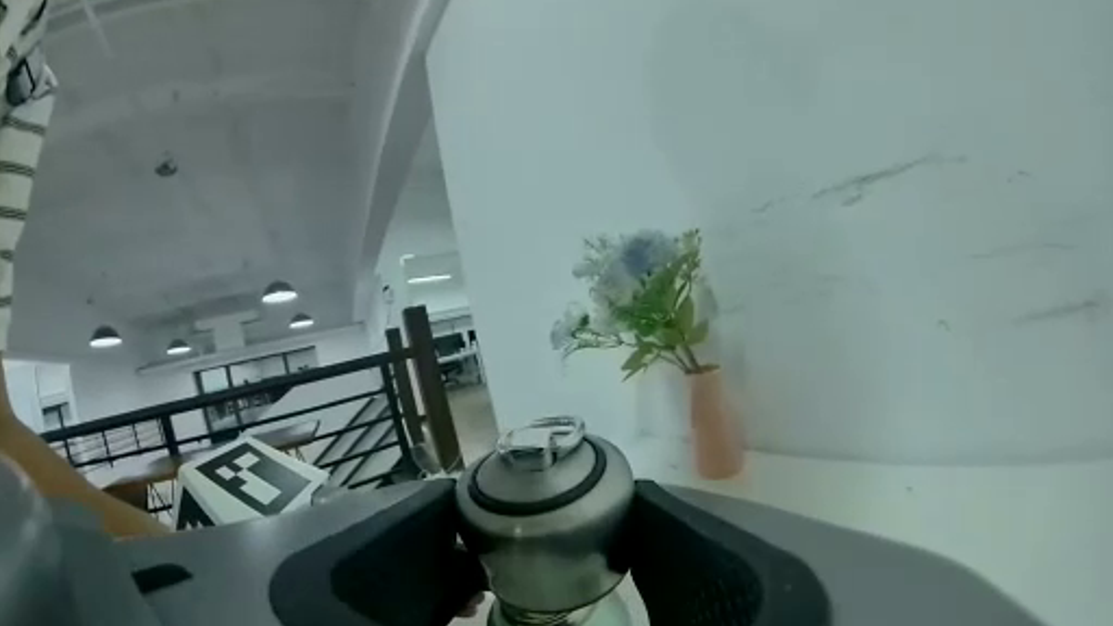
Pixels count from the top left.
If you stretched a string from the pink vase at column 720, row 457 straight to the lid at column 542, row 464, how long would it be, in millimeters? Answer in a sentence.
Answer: Measured point to point, the pink vase at column 720, row 457 and the lid at column 542, row 464 are 352 mm apart.
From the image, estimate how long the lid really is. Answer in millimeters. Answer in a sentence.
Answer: The real-world length of the lid comes to approximately 39 mm.
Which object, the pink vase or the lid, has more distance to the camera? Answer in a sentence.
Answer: Measured from the camera, the farther of the pink vase and the lid is the pink vase.
